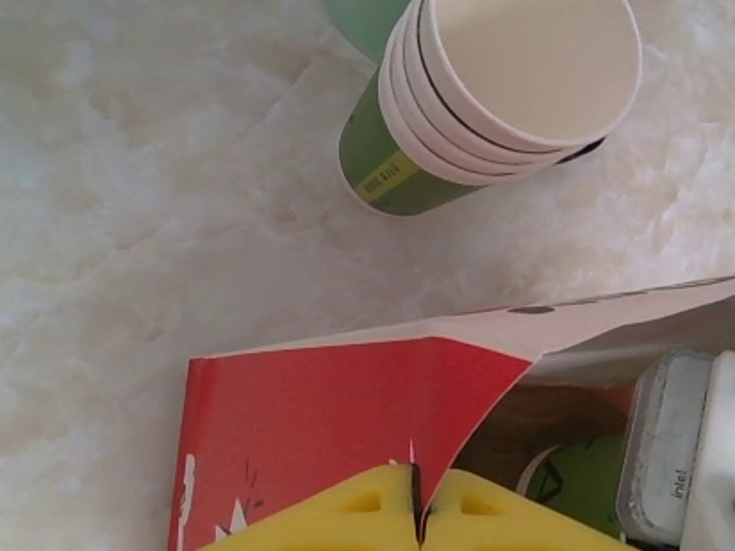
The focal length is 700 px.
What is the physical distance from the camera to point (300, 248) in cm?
36.4

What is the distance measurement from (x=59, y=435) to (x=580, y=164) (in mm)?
324

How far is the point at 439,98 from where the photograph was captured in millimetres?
243

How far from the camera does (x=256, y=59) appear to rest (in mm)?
374

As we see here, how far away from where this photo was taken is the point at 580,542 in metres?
0.071

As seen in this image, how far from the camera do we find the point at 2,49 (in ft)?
1.093

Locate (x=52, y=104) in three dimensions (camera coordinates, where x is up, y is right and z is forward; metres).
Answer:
(0.081, -0.147, 0.336)

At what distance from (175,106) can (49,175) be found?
0.224ft

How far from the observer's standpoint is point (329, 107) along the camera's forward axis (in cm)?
38.3

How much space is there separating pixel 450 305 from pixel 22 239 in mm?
212

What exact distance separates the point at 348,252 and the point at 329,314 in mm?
35

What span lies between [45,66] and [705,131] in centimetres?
41.5

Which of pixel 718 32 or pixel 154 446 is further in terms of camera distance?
pixel 718 32

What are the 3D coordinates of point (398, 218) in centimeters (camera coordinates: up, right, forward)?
(3.1, 1.8, 38.5)

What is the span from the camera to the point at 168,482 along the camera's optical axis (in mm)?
324

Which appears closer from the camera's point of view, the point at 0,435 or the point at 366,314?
the point at 0,435

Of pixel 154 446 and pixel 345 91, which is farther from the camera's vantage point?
pixel 345 91

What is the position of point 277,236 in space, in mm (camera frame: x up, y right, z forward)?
(20, -45, 361)

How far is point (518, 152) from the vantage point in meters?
0.250

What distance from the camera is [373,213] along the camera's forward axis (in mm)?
380

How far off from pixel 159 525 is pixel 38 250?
13.4 cm

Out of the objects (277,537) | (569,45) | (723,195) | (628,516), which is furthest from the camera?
(723,195)

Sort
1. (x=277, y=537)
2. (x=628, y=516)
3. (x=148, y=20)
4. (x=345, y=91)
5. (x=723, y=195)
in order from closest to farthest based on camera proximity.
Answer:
1. (x=277, y=537)
2. (x=628, y=516)
3. (x=148, y=20)
4. (x=345, y=91)
5. (x=723, y=195)
